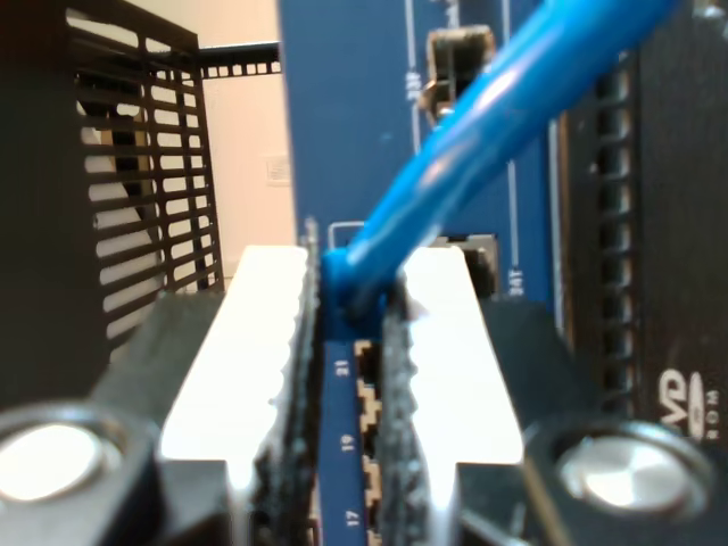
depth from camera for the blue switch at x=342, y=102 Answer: 4.6 inches.
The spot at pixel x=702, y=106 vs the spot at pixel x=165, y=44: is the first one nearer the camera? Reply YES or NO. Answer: YES
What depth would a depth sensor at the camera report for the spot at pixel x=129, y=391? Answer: I'd say 2.9 inches.
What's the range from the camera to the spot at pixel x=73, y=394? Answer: 12.8 inches or so.
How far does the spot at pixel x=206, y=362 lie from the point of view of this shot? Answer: Roughly 3.1 inches.
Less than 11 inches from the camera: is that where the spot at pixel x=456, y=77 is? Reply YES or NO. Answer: YES
